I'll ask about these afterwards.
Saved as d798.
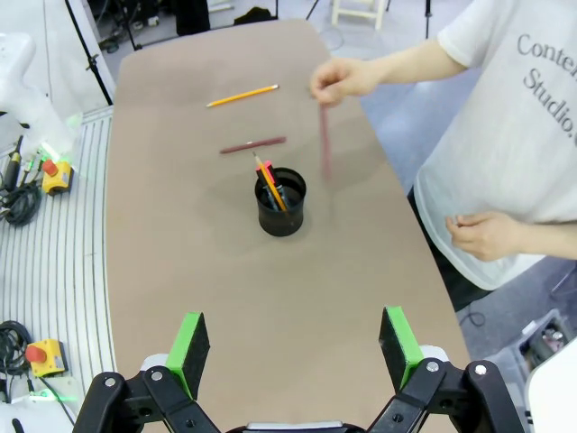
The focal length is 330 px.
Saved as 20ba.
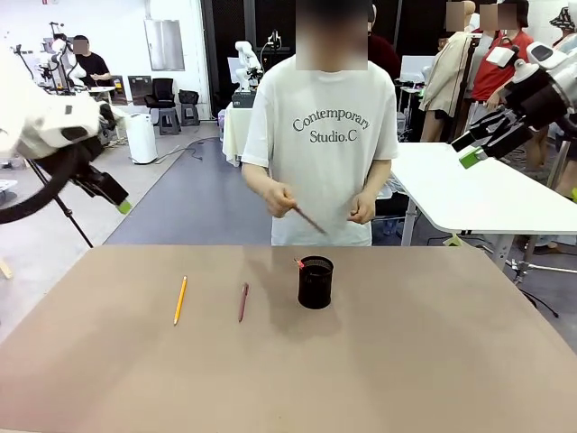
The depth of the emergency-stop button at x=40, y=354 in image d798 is 511 millimeters.
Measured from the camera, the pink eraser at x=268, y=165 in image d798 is 517 millimeters away.
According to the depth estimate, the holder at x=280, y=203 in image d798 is 535 millimeters from the camera.
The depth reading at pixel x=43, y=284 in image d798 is 665 millimeters.
